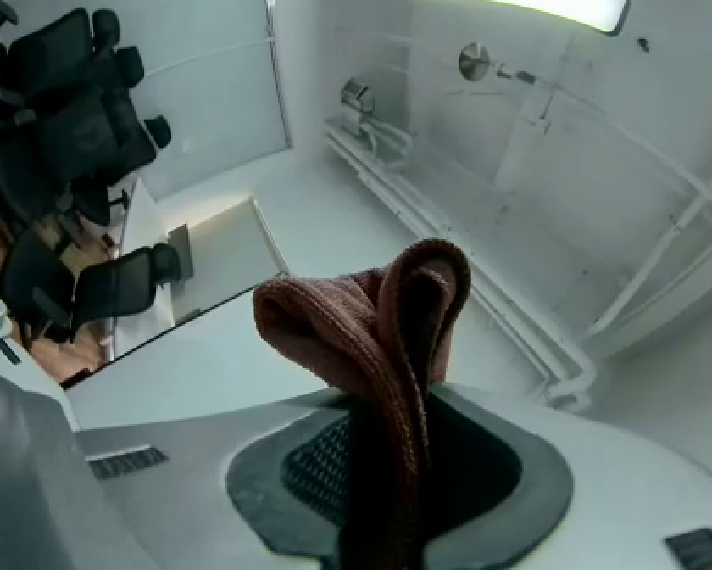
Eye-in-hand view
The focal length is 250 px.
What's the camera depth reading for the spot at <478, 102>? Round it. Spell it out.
one hundred seventy-eight centimetres

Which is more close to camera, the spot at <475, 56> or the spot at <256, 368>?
the spot at <475, 56>

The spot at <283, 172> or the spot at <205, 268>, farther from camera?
the spot at <283, 172>

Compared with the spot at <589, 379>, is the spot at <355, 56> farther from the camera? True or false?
true

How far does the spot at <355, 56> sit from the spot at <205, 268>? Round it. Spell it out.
two hundred eighty-two centimetres

